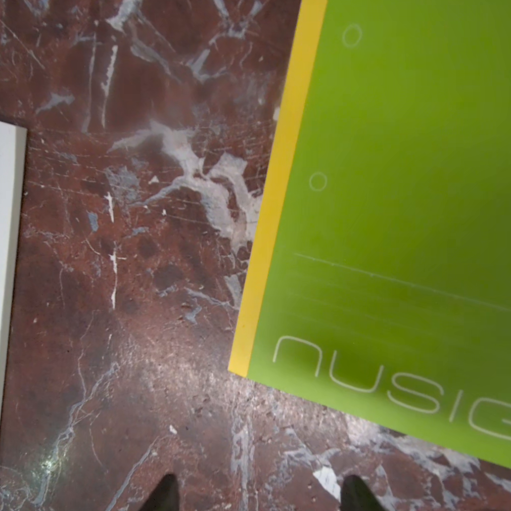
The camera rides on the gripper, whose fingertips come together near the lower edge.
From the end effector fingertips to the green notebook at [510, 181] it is 12.4cm.
